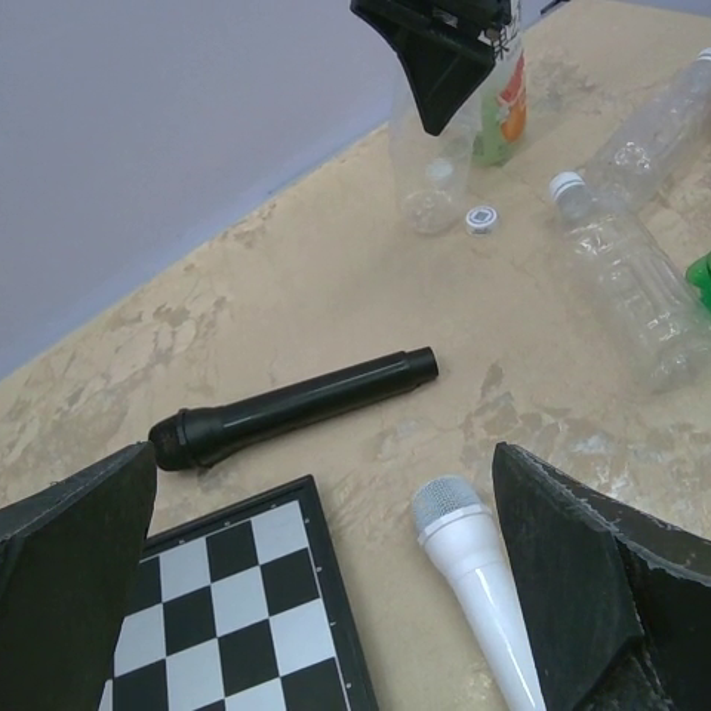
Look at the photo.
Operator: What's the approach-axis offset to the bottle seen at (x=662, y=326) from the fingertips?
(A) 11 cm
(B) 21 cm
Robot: B
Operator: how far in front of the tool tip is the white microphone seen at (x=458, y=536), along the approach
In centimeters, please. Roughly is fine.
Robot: 7 cm
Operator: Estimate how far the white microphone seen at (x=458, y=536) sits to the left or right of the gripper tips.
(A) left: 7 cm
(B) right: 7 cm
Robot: B
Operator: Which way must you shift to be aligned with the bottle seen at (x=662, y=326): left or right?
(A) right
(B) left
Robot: A
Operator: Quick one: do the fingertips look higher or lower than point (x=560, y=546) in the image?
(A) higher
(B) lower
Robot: A
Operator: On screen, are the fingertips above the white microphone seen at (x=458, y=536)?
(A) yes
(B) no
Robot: A
